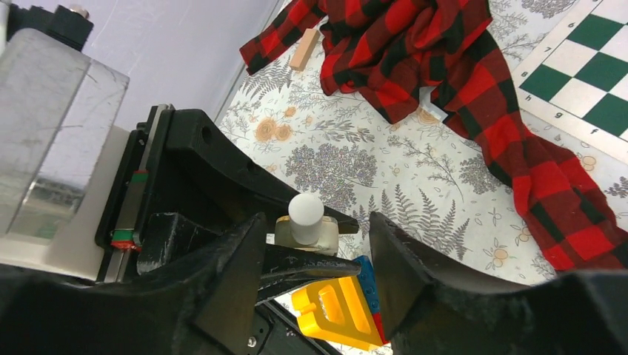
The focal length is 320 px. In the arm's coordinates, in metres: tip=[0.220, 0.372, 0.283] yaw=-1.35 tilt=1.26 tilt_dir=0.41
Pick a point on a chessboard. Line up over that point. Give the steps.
Chessboard: pixel (569, 78)
Where the gripper would land: (315, 220)
Error right in the picture ≈ 0.175 m
Error up in the picture ≈ 0.198 m
Picture right, in the arm's axes = (cos(yaw), sin(yaw)) = (cos(-1.35), sin(-1.35)) = (0.219, -0.976)
Picture up, in the arm's axes = (-sin(yaw), cos(yaw)) = (0.976, 0.219)
Move = error right · picture right + error up · picture up = 0.175 · (0.219, -0.976) + 0.198 · (0.976, 0.219) = (0.232, -0.127) m
New position = tip + move = (0.220, 0.372) + (0.232, -0.127) = (0.452, 0.245) m
Length of the move = √(0.232² + (-0.127)²) = 0.264 m
Lined up already (within 0.02 m)? 0.264 ≥ 0.02, so no
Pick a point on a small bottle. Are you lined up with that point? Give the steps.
Small bottle: pixel (306, 229)
Where the gripper would land: (315, 220)
Error right in the picture ≈ -0.003 m
Error up in the picture ≈ -0.005 m
Picture right, in the arm's axes = (cos(yaw), sin(yaw)) = (cos(-1.35), sin(-1.35)) = (0.219, -0.976)
Picture up, in the arm's axes = (-sin(yaw), cos(yaw)) = (0.976, 0.219)
Move = error right · picture right + error up · picture up = -0.003 · (0.219, -0.976) + (-0.005) · (0.976, 0.219) = (-0.006, 0.002) m
New position = tip + move = (0.220, 0.372) + (-0.006, 0.002) = (0.214, 0.374) m
Length of the move = √((-0.006)² + 0.002²) = 0.006 m
Lined up (within 0.02 m)? 0.006 < 0.02, so yes
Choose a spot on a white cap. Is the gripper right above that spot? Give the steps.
White cap: pixel (306, 207)
Where the gripper would land: (315, 220)
Error right in the picture ≈ 0.002 m
Error up in the picture ≈ 0.003 m
Picture right, in the arm's axes = (cos(yaw), sin(yaw)) = (cos(-1.35), sin(-1.35)) = (0.219, -0.976)
Picture up, in the arm's axes = (-sin(yaw), cos(yaw)) = (0.976, 0.219)
Move = error right · picture right + error up · picture up = 0.002 · (0.219, -0.976) + 0.003 · (0.976, 0.219) = (0.003, -0.001) m
New position = tip + move = (0.220, 0.372) + (0.003, -0.001) = (0.223, 0.371) m
Length of the move = √(0.003² + (-0.001)²) = 0.003 m
Lined up (within 0.02 m)? 0.003 < 0.02, so yes
